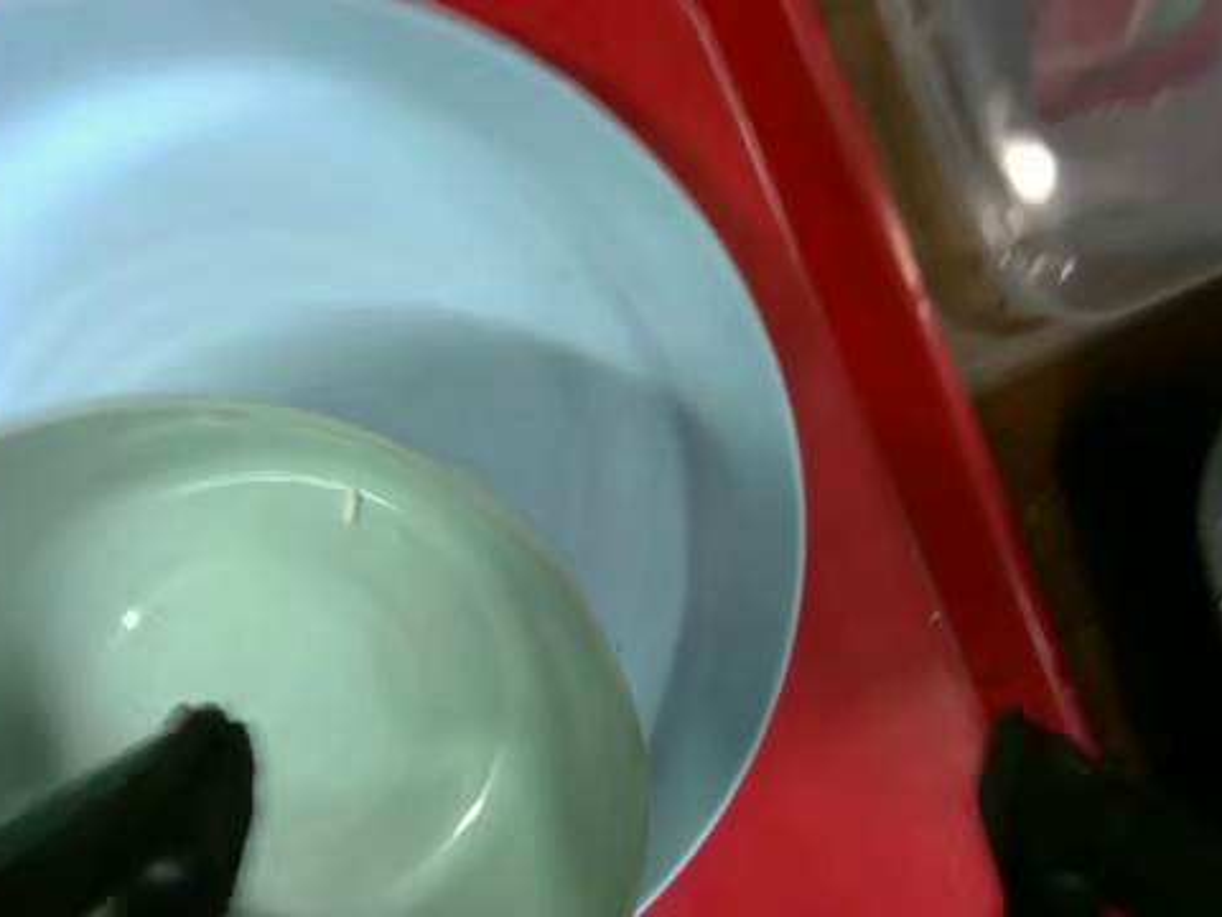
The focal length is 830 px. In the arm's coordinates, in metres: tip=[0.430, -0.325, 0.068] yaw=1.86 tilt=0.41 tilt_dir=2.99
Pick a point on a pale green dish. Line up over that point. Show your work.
Pale green dish: at (143, 559)
Where the gripper would land: (555, 619)
Gap right in the image ≈ -0.069 m
Gap up in the image ≈ 0.012 m
Image right, in the arm's axes = (cos(yaw), sin(yaw)) = (cos(1.86), sin(1.86)) = (-0.285, 0.958)
Image up, in the arm's axes = (-sin(yaw), cos(yaw)) = (-0.958, -0.285)
Move = gap right · image right + gap up · image up = -0.069 · (-0.285, 0.958) + 0.012 · (-0.958, -0.285) = (0.008, -0.070) m
Target = tip + move = (0.430, -0.325) + (0.008, -0.070) = (0.438, -0.395) m
Distance to move = √(0.008² + (-0.070)²) = 0.070 m
Already lined up (within 0.02 m)? 0.070 ≥ 0.02, so no
